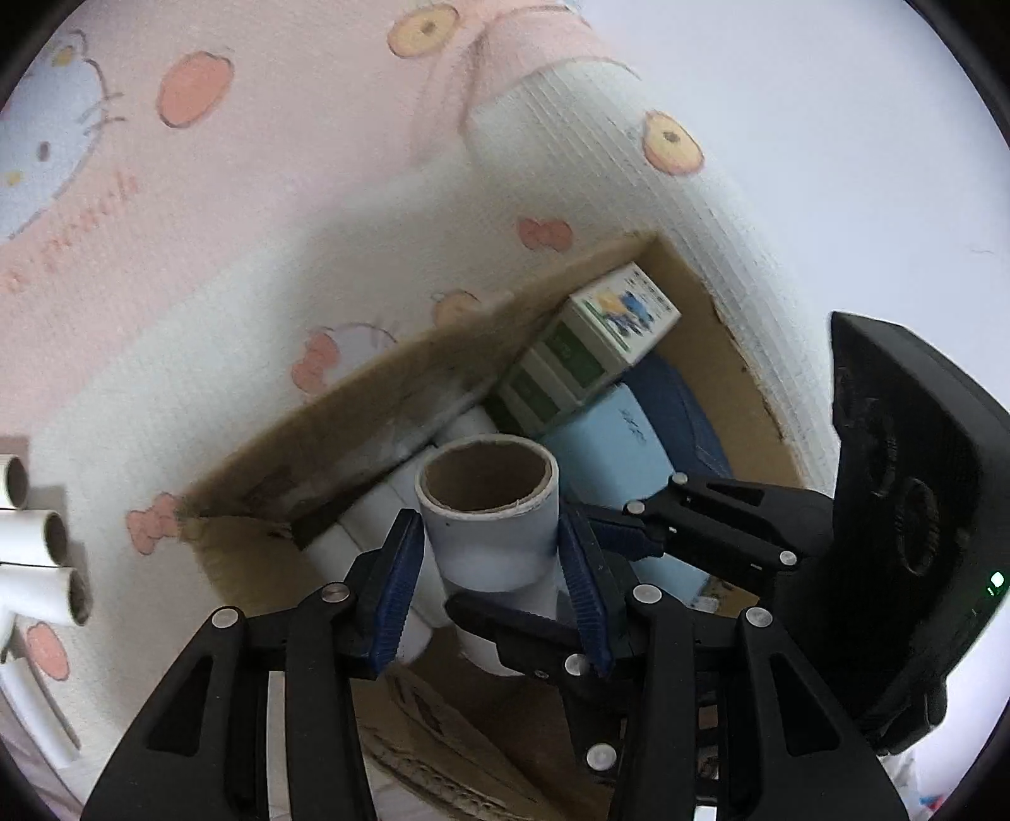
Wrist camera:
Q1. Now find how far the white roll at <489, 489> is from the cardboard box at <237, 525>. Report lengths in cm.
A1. Roughly 9.3 cm in a straight line.

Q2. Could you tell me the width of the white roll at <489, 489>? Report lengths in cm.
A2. Something like 4.0 cm.

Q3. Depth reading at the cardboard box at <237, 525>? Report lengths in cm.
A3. 10.5 cm or so.

